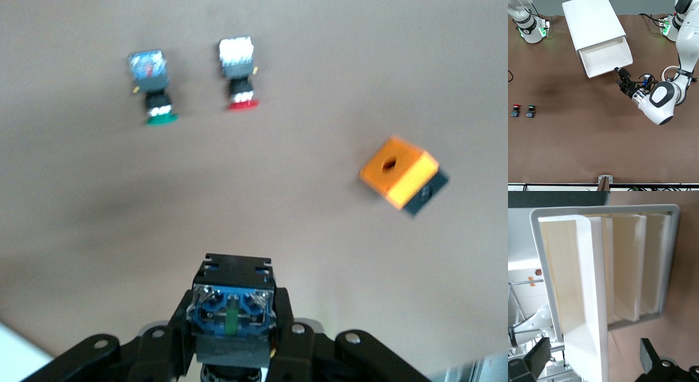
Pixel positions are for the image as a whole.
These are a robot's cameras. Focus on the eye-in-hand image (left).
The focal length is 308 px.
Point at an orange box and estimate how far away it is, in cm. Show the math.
Pixel: (398, 170)
Opposite edges: (378, 151), (430, 198)
Apparent size = √((430 - 378)² + (198 - 151)²) = 70 px
Physical size ≈ 9.7 cm
Distance = focal length × physical size / apparent size = 308 × 9.7 / 70 = 42.7 cm
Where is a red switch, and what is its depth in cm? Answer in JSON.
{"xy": [236, 71], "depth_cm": 34.6}
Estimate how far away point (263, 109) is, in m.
0.397
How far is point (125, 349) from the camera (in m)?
0.114
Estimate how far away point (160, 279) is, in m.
0.482
